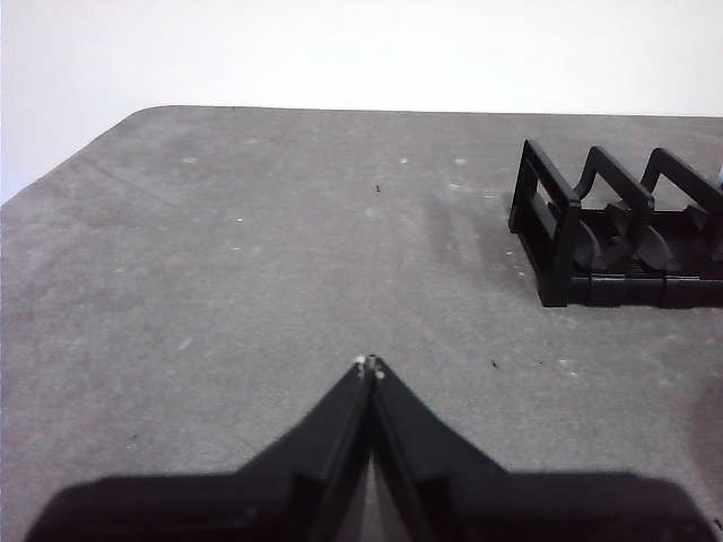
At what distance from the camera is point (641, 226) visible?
33.2 centimetres

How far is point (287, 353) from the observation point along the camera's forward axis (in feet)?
1.007

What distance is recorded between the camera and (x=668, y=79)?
72.0 cm

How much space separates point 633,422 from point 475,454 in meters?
0.226

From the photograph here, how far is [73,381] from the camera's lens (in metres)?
0.285

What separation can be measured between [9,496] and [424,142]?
0.530 m

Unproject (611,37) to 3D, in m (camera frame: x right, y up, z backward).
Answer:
(0.324, 0.315, -0.693)

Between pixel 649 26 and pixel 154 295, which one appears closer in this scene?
pixel 154 295

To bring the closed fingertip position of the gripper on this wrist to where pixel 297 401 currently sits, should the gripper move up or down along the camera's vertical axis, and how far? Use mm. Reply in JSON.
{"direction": "down", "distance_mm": 43}

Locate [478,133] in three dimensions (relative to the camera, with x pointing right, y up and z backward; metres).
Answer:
(0.139, 0.177, -0.659)

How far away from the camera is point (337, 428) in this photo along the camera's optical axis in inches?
3.59

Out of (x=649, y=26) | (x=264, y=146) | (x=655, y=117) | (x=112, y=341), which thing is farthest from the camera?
(x=655, y=117)

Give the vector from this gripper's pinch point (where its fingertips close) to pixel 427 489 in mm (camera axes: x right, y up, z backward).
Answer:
(7, 0, 69)

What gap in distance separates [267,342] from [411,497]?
0.251 metres

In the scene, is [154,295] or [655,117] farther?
[655,117]

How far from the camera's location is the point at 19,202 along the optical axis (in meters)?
0.470

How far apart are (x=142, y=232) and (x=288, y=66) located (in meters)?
0.393

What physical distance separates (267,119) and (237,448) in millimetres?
543

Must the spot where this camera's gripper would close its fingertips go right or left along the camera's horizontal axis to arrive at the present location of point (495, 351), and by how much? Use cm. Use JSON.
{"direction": "right", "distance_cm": 7.7}

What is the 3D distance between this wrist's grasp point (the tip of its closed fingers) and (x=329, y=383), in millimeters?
160

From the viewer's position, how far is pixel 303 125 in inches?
26.69

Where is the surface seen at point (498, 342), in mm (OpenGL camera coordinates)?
(80, -44, -321)

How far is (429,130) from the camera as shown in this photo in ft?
2.195

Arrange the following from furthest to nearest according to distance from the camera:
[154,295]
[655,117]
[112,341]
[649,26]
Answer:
[655,117], [649,26], [154,295], [112,341]

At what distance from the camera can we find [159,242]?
0.414 meters

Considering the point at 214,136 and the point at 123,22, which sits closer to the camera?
the point at 214,136

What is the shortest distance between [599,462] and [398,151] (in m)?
0.430
